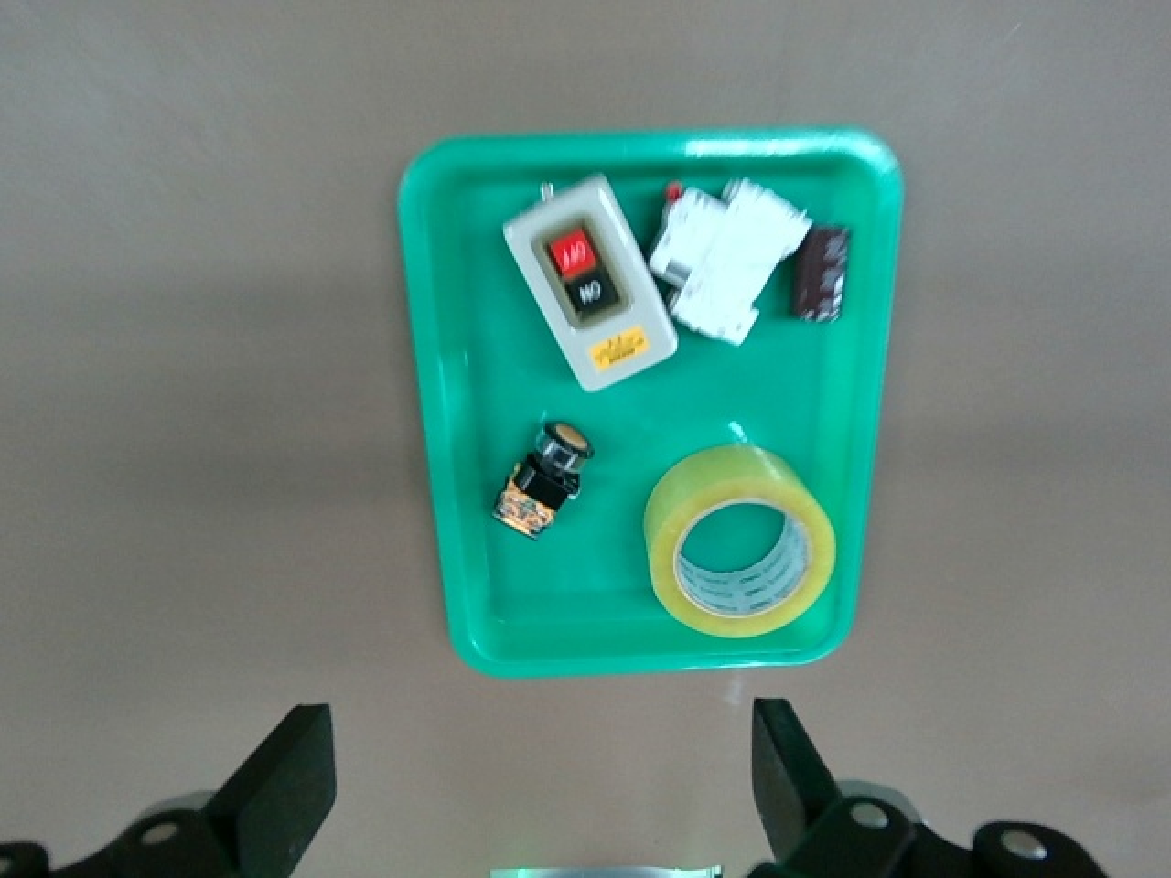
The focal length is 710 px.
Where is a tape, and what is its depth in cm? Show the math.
Pixel: (758, 599)
Edges: (727, 447), (754, 636)
Size in pixels = √((754 - 727)² + (636 - 447)²) = 191 px
Physical size ≈ 11.9 cm
Depth = focal length · physical size / size in pixels = 710 · 11.9 / 191 = 44.2 cm
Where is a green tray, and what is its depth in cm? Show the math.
Pixel: (558, 604)
Edges: (648, 133), (664, 671)
Size in pixels = √((664 - 648)² + (671 - 133)²) = 538 px
Physical size ≈ 33.9 cm
Depth = focal length · physical size / size in pixels = 710 · 33.9 / 538 = 44.7 cm
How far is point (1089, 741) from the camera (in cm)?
54.2
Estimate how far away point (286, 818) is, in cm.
12.7
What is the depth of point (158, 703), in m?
0.505
